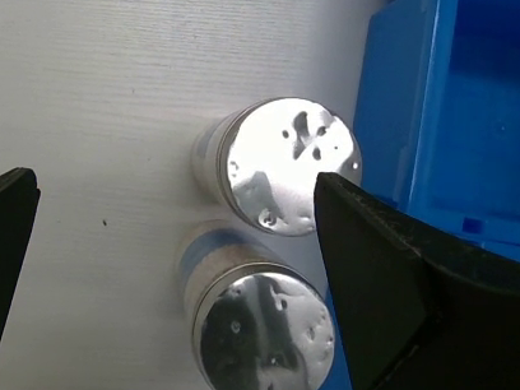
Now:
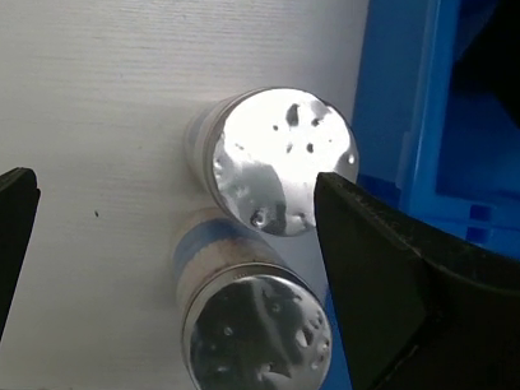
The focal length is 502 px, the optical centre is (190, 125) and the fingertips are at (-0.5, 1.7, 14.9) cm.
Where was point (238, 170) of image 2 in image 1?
[250, 172]
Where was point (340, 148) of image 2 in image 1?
[345, 154]
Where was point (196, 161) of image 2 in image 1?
[207, 168]
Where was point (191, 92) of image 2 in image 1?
[200, 108]
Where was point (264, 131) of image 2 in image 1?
[275, 136]
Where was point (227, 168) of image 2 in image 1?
[240, 170]
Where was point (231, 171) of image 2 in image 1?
[243, 173]
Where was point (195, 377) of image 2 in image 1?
[205, 371]
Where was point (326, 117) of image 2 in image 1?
[333, 126]
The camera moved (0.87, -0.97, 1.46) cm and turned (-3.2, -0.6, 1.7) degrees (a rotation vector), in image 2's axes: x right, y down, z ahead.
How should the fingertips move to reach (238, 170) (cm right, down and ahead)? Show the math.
In image 1: (250, 172)
Lens distortion: small
Without the rotation = (250, 172) rotated by (3.2, 0.6, -1.7) degrees = (256, 142)
Parallax in y = 142 - 170 = -28 px
Pixels from centre = 142 - 125 = 17 px
Depth = (focal length * move down - pixels from centre * move ahead) / parallax = (502 * (-0.97) - 17 * 1.46) / (-28) = (-486.94 - 24.82) / (-28) = -511.76 / (-28) = 18.3 cm
Right of the camera = (x - centre x) * depth / focal length = (238 - 190) * 18.3 / 502 = 1.7 cm
Down from the camera = (y - centre y) * depth / focal length = (170 - 125) * 18.3 / 502 = 1.6 cm
Offset = (right, down, depth) - fingertips = (1.7, 1.6, 18.3) - (-0.5, 1.7, 14.9) = (2.2, -0.1, 3.4) cm
Between the fingers? no
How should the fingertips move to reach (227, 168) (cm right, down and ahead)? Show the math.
In image 1: (240, 170)
Lens distortion: small
Without the rotation = (240, 170) rotated by (3.2, 0.6, -1.7) degrees = (246, 140)
Parallax in y = 140 - 168 = -28 px
Pixels from centre = 140 - 125 = 15 px
Depth = (focal length * move down - pixels from centre * move ahead) / parallax = (502 * (-0.97) - 15 * 1.46) / (-28) = (-486.94 - 21.9) / (-28) = -508.84 / (-28) = 18.2 cm
Right of the camera = (x - centre x) * depth / focal length = (227 - 190) * 18.2 / 502 = 1.3 cm
Down from the camera = (y - centre y) * depth / focal length = (168 - 125) * 18.2 / 502 = 1.6 cm
Offset = (right, down, depth) - fingertips = (1.3, 1.6, 18.2) - (-0.5, 1.7, 14.9) = (1.8, -0.1, 3.3) cm
Between the fingers? no
